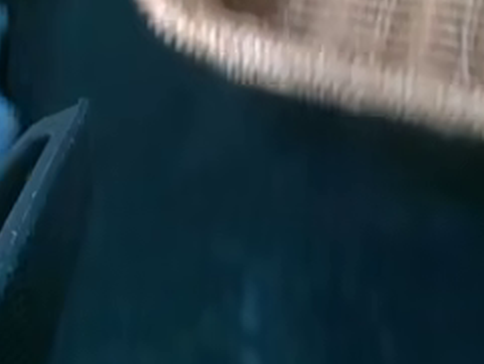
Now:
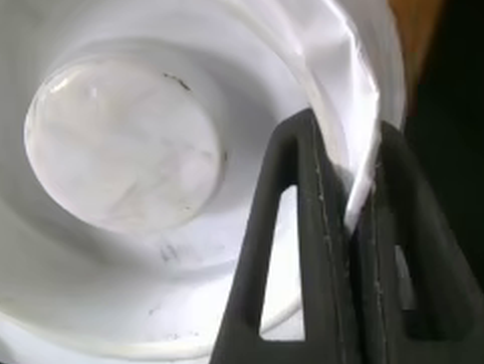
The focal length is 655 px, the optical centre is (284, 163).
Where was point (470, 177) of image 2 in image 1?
[59, 21]
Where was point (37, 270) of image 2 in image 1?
out of view
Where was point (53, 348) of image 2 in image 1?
out of view
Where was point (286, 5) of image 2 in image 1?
out of view
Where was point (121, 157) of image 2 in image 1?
out of view
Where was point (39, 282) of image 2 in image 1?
out of view
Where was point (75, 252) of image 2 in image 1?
out of view
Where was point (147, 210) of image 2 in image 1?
out of view
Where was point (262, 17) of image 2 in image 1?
out of view
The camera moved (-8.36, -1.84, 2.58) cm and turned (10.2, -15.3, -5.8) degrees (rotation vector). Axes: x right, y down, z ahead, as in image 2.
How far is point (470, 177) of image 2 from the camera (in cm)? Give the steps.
Match in image 1: (59, 21)
Lens distortion: small
Without the rotation = (59, 21) rotated by (-10.2, 15.3, 5.8) degrees = (254, 132)
Disparity in x = 254 - 470 = -216 px
Pixels from centre = 254 - 284 = -30 px
Depth = (focal length * move right - pixels from centre * move ahead) / disparity = (655 * (-8.36) - (-30) * 2.58) / (-216) = (-5475.8 - (-77.4)) / (-216) = -5398.4 / (-216) = 25.0 cm
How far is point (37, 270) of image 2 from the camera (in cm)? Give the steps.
Match in image 1: out of view, so can't triangulate
Depth by eye ~ 14.2 cm
